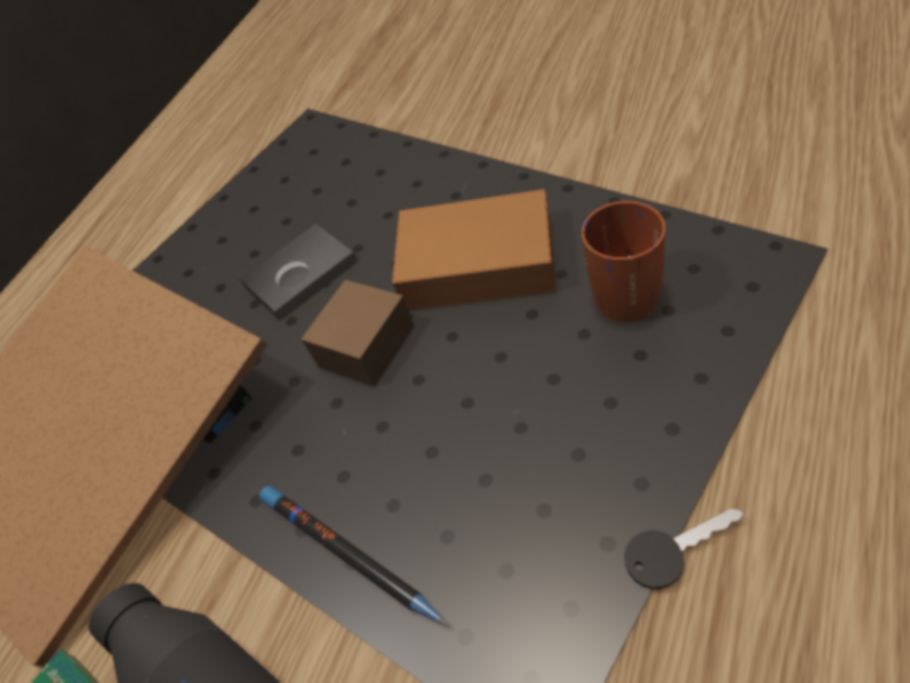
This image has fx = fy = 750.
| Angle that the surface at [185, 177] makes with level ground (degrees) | 0 degrees |
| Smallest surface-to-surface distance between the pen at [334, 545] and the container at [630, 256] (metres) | 0.184 m |
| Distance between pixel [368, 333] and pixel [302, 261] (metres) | 0.106 m |
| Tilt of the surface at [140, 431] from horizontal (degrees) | 12 degrees |
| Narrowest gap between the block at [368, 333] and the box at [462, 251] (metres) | 0.008 m |
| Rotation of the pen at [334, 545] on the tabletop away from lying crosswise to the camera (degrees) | 37 degrees |
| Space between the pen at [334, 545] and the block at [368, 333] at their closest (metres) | 0.078 m |
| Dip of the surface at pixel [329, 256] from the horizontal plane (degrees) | 1 degree |
